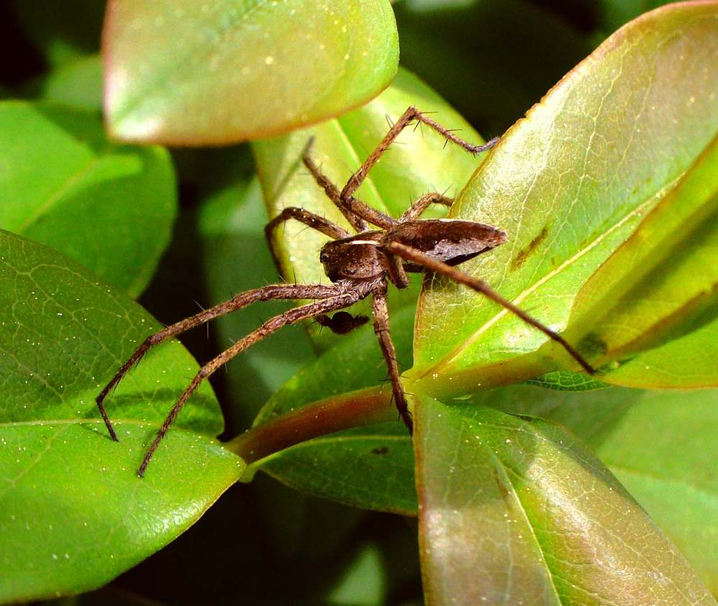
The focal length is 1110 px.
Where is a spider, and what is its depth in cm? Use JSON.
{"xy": [354, 272], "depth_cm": 7.0}
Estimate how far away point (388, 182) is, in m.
0.069
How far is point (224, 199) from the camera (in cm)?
7.4
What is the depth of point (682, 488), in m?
0.062
